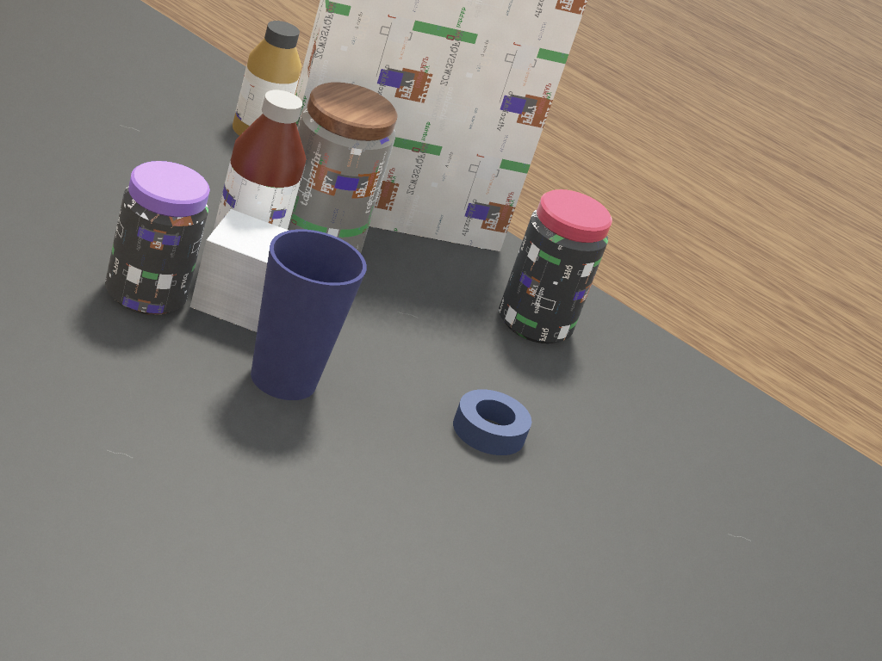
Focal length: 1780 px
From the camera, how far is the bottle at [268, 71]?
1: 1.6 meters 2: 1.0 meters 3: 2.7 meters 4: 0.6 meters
1
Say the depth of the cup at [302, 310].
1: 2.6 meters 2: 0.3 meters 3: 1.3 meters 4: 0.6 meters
3
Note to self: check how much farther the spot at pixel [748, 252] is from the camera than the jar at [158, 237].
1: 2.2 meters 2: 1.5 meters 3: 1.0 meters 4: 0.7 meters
1
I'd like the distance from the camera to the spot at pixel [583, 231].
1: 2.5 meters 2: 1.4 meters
2
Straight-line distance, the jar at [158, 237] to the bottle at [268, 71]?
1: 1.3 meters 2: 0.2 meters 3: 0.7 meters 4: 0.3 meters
4
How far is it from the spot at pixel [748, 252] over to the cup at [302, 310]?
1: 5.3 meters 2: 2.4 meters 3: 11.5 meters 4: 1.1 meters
2
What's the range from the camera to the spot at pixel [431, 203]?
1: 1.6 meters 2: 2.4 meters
1
